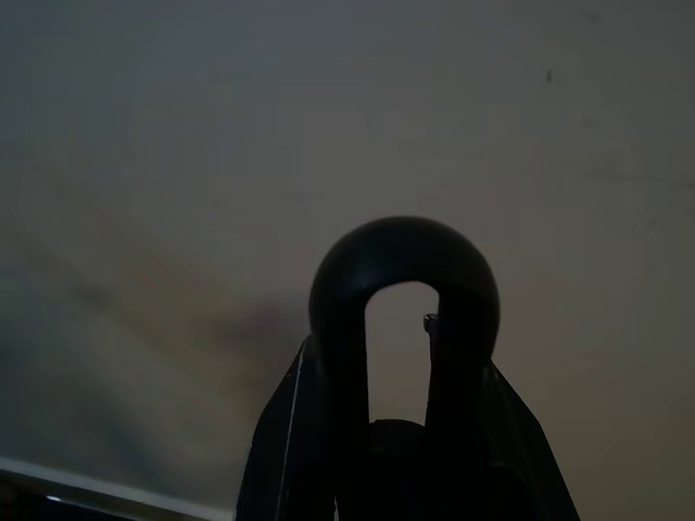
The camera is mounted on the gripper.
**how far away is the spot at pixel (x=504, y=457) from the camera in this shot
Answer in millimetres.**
approx. 68 millimetres

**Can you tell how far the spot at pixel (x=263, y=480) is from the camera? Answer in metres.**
approx. 0.066 metres

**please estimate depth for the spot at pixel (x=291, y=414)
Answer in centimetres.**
approx. 7.3 centimetres

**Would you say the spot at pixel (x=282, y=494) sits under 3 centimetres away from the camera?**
no

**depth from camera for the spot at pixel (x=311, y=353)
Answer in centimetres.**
approx. 8.4 centimetres

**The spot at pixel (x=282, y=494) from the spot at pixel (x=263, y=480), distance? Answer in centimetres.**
approx. 0.4 centimetres

